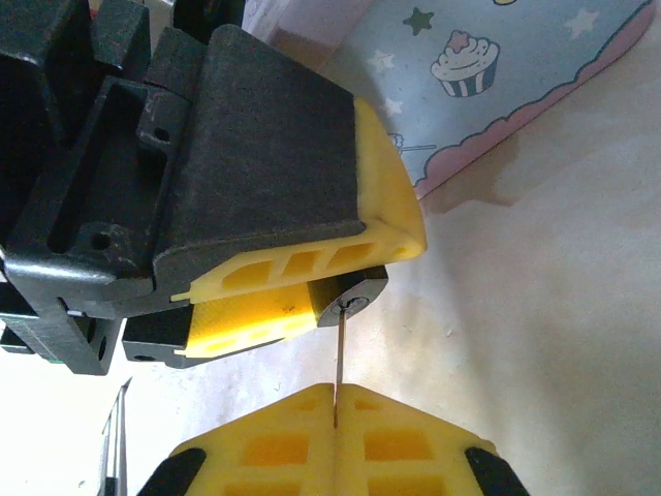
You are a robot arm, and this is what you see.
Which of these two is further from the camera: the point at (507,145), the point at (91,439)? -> The point at (91,439)
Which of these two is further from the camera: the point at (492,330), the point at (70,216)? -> The point at (492,330)
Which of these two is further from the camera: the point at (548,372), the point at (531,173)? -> The point at (531,173)
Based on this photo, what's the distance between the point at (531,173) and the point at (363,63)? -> Roughly 2.2 inches
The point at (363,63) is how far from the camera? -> Roughly 4.2 inches
